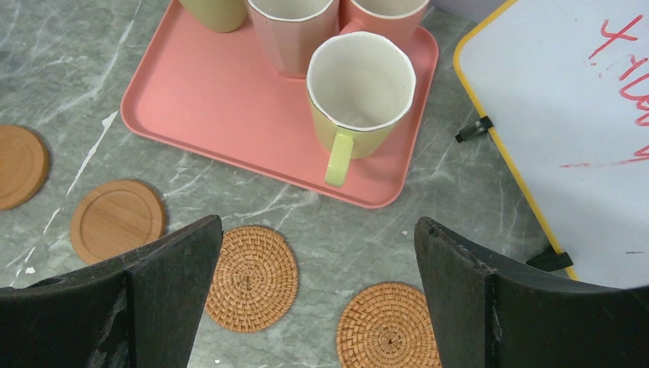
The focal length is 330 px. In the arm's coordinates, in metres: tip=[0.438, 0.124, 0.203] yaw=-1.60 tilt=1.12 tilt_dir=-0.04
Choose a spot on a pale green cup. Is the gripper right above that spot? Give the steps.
Pale green cup: at (360, 92)
Where the gripper would land: (320, 247)
Gap right in the image: about 0.038 m
Gap up in the image: about 0.145 m
Image right, in the arm's axes = (cos(yaw), sin(yaw)) = (cos(-1.60), sin(-1.60)) = (-0.029, -1.000)
Image up, in the arm's axes = (-sin(yaw), cos(yaw)) = (1.000, -0.029)
Move = gap right * image right + gap up * image up = 0.038 * (-0.029, -1.000) + 0.145 * (1.000, -0.029) = (0.144, -0.042) m
Goal = tip + move = (0.438, 0.124) + (0.144, -0.042) = (0.582, 0.082) m
Distance to move = sqrt(0.144^2 + (-0.042)^2) = 0.150 m
Lined up (within 0.02 m)? 0.150 >= 0.02, so no
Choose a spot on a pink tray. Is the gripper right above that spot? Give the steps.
Pink tray: at (214, 107)
Where the gripper would land: (320, 247)
Gap right in the image: about -0.115 m
Gap up in the image: about 0.149 m
Image right, in the arm's axes = (cos(yaw), sin(yaw)) = (cos(-1.60), sin(-1.60)) = (-0.029, -1.000)
Image up, in the arm's axes = (-sin(yaw), cos(yaw)) = (1.000, -0.029)
Move = gap right * image right + gap up * image up = -0.115 * (-0.029, -1.000) + 0.149 * (1.000, -0.029) = (0.152, 0.111) m
Goal = tip + move = (0.438, 0.124) + (0.152, 0.111) = (0.590, 0.235) m
Distance to move = sqrt(0.152^2 + 0.111^2) = 0.188 m
Lined up (within 0.02 m)? 0.188 >= 0.02, so no
